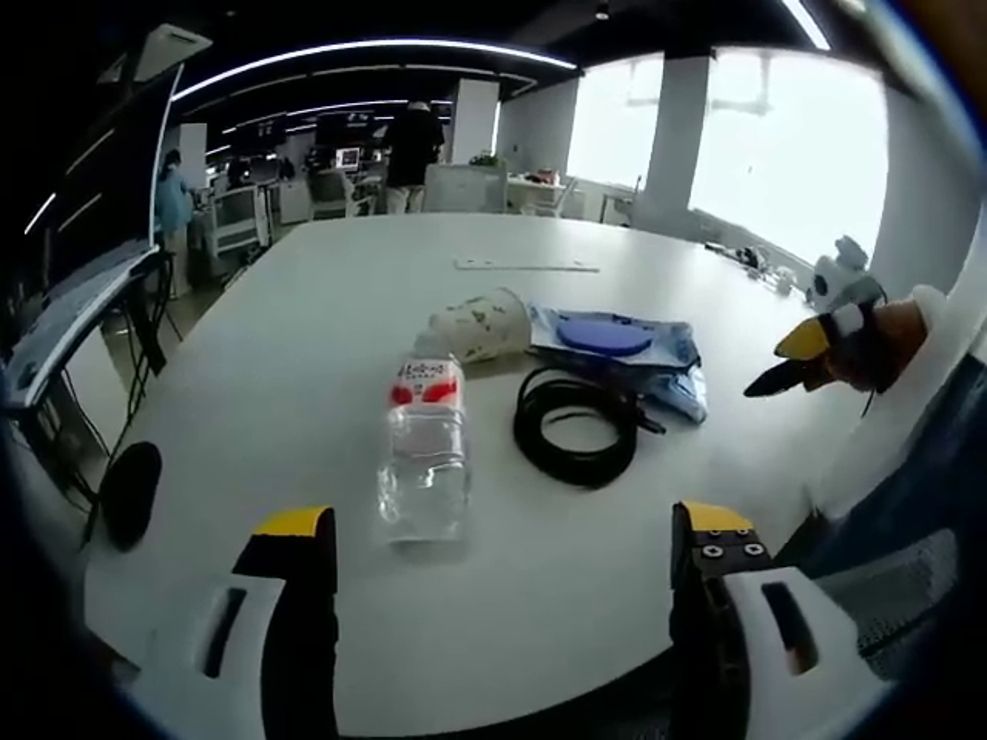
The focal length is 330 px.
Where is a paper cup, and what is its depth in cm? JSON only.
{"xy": [488, 327], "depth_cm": 29.1}
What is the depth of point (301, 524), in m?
0.081
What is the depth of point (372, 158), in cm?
271.7
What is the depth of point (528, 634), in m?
0.131
